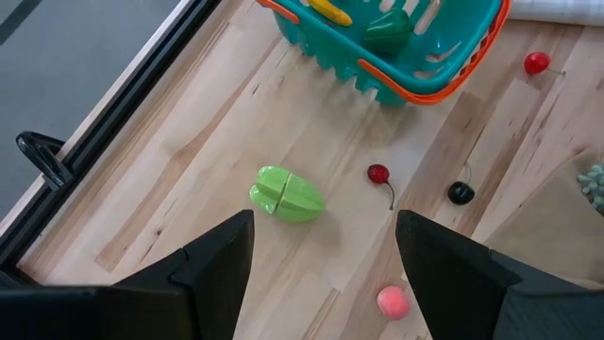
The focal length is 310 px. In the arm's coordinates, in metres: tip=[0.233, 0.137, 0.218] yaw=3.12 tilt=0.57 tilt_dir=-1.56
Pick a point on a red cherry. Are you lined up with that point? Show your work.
Red cherry: pixel (378, 174)
Spot straight below the gripper: (319, 235)
Offset right in the image ~ 0.068 m
Offset up in the image ~ 0.066 m
Image right, in the arm's axes = (cos(yaw), sin(yaw)) = (cos(3.12), sin(3.12)) = (-1.000, 0.022)
Image up, in the arm's axes = (-sin(yaw), cos(yaw)) = (-0.022, -1.000)
Move = offset right * image right + offset up * image up = 0.068 * (-1.000, 0.022) + 0.066 * (-0.022, -1.000) = (-0.069, -0.065) m
New position = tip + move = (0.233, 0.137) + (-0.069, -0.065) = (0.164, 0.072) m
Distance to move = sqrt((-0.069)**2 + (-0.065)**2) = 0.095 m
Lined up (within 0.02 m)? 0.095 >= 0.02, so no
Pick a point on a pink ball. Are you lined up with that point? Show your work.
Pink ball: pixel (394, 306)
Spot straight below the gripper: (319, 235)
Offset right in the image ~ 0.076 m
Offset up in the image ~ -0.069 m
Image right, in the arm's axes = (cos(yaw), sin(yaw)) = (cos(3.12), sin(3.12)) = (-1.000, 0.022)
Image up, in the arm's axes = (-sin(yaw), cos(yaw)) = (-0.022, -1.000)
Move = offset right * image right + offset up * image up = 0.076 * (-1.000, 0.022) + (-0.069) * (-0.022, -1.000) = (-0.074, 0.071) m
New position = tip + move = (0.233, 0.137) + (-0.074, 0.071) = (0.159, 0.208) m
Distance to move = sqrt((-0.074)**2 + 0.071**2) = 0.103 m
Lined up (within 0.02 m)? 0.103 >= 0.02, so no
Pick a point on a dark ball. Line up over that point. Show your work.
Dark ball: pixel (460, 194)
Spot straight below the gripper: (319, 235)
Offset right in the image ~ 0.154 m
Offset up in the image ~ 0.044 m
Image right, in the arm's axes = (cos(yaw), sin(yaw)) = (cos(3.12), sin(3.12)) = (-1.000, 0.022)
Image up, in the arm's axes = (-sin(yaw), cos(yaw)) = (-0.022, -1.000)
Move = offset right * image right + offset up * image up = 0.154 * (-1.000, 0.022) + 0.044 * (-0.022, -1.000) = (-0.155, -0.041) m
New position = tip + move = (0.233, 0.137) + (-0.155, -0.041) = (0.078, 0.096) m
Distance to move = sqrt((-0.155)**2 + (-0.041)**2) = 0.160 m
Lined up before the move (within 0.02 m)? 0.160 >= 0.02, so no
